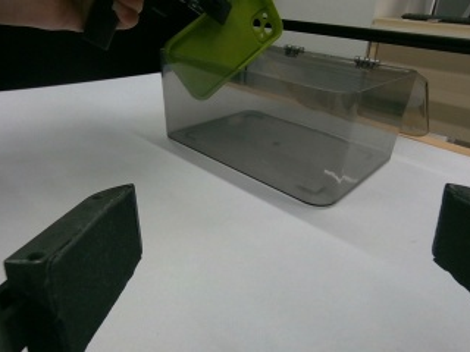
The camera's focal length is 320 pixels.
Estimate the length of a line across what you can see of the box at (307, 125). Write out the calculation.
Actual size ≈ 25.0 cm
Edge pixels: (164, 99), (394, 142)
Apparent size = √((394 − 164)² + (142 − 99)²) = 234 px
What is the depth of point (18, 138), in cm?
35.3
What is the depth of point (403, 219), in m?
0.263
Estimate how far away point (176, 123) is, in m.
0.355
